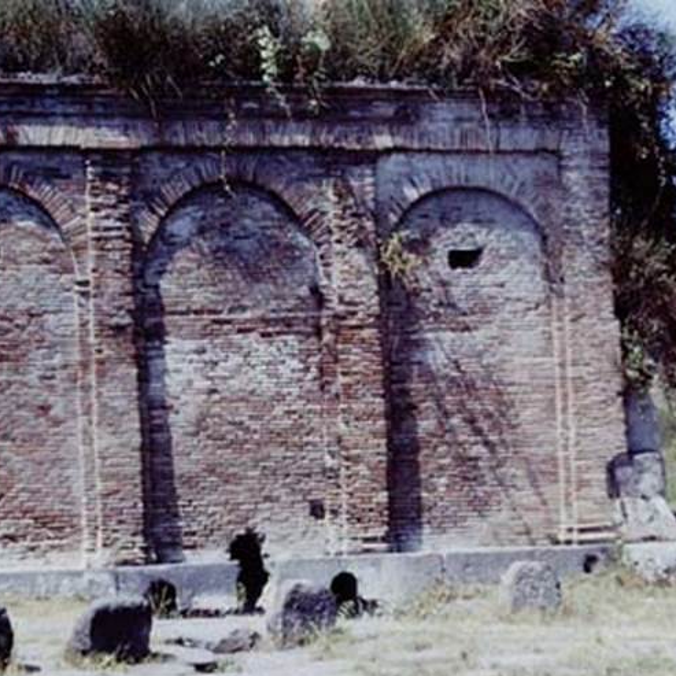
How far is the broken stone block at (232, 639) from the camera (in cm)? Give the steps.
Endpoints: (210, 647), (260, 637)
True span: about 40.6 cm
Span in pixels = sqrt((260 - 210)^2 + (647 - 637)^2) = 51 px
Focal length: about 1600 px
Depth = focal length * true span / span in pixels = 1600 * 40.6 / 51 = 1273.7 cm
